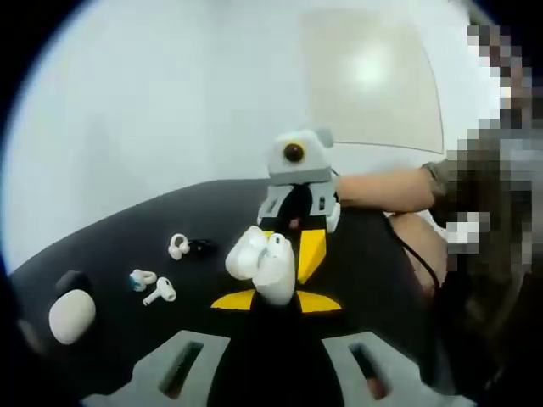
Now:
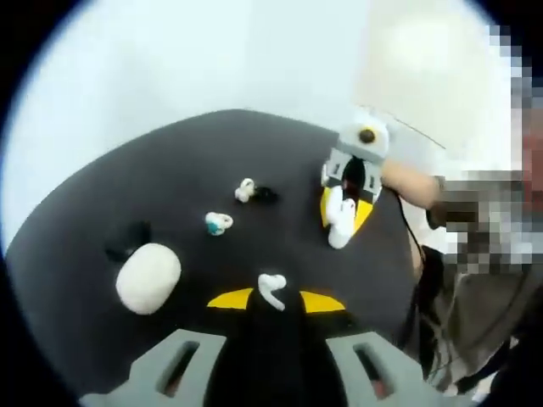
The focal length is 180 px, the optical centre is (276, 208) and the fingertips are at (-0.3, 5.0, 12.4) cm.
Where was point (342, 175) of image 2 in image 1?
[278, 212]
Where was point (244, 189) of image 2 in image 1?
[176, 246]
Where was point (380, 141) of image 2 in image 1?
[312, 152]
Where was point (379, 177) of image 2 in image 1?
[332, 194]
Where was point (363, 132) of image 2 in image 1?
[287, 150]
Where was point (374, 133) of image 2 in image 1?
[300, 145]
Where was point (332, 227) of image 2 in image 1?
[252, 279]
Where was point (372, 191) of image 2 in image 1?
[323, 213]
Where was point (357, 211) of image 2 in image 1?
[300, 245]
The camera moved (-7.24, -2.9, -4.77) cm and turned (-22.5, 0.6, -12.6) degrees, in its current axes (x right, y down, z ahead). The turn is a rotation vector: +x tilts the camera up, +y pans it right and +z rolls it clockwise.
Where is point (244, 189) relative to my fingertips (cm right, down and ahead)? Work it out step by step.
In image 1: (176, 246)
Lens distortion: too large to triangulate
Estimated depth ~ 21.7 cm
Right of the camera = (x - centre x) * depth / focal length = (244 - 276) * 21.7 / 180 = -3.9 cm
Down from the camera = (y - centre y) * depth / focal length = (189 - 208) * 21.7 / 180 = -2.3 cm
From the fingertips = (right, down, depth) - fingertips = (-3.9, -2.3, 21.7) - (-0.3, 5.0, 12.4) = (-3.6, -7.3, 9.3) cm
Between the fingers? no
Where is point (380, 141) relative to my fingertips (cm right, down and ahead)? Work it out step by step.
In image 1: (312, 152)
Lens distortion: too large to triangulate
Estimated depth ~ 20.2 cm
Right of the camera ~ 14.0 cm
Down from the camera ~ -9.1 cm
From the fingertips = (right, down, depth) - fingertips = (14.0, -9.1, 20.2) - (-0.3, 5.0, 12.4) = (14.3, -14.1, 7.8) cm
Between the fingers? no
